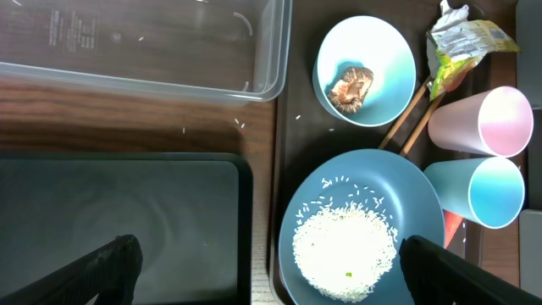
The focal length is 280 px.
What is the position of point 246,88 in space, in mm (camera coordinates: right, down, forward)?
(-31, -74, 315)

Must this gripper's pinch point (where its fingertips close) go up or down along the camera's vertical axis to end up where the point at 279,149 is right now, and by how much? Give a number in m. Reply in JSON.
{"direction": "up", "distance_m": 0.038}

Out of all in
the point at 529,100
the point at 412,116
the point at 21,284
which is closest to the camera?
the point at 21,284

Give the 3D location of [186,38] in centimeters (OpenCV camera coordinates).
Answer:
(-9.4, -12.5, 29.9)

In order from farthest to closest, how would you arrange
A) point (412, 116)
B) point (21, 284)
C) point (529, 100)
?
point (529, 100), point (412, 116), point (21, 284)

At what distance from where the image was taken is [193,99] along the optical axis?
301 millimetres

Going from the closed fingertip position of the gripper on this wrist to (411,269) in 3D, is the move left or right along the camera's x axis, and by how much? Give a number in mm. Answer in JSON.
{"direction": "right", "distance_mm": 47}

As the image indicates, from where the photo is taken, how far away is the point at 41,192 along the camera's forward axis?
0.27 meters

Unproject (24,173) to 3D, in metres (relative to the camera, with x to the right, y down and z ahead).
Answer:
(-0.242, 0.020, 0.266)

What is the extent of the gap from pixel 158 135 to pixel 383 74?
0.27 metres

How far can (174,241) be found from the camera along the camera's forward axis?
29.8 cm

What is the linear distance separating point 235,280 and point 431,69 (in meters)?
0.35

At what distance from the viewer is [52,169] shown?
0.27 meters

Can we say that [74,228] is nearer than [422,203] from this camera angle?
Yes

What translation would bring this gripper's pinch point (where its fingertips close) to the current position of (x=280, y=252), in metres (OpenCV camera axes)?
(0.009, 0.069, 0.191)

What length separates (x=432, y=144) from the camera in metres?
0.37

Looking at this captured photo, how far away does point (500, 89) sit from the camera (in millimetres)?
292

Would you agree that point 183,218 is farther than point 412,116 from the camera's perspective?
No

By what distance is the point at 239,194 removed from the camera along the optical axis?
0.31m

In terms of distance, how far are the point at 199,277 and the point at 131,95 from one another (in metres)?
0.21

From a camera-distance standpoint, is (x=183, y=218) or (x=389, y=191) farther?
(x=389, y=191)

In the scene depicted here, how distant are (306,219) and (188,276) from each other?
0.485 ft

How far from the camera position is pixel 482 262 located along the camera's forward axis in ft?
1.29

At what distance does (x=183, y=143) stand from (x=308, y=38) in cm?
19.2

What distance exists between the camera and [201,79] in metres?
0.30

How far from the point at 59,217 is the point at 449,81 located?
1.529 feet

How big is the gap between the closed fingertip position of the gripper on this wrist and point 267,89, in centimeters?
15.4
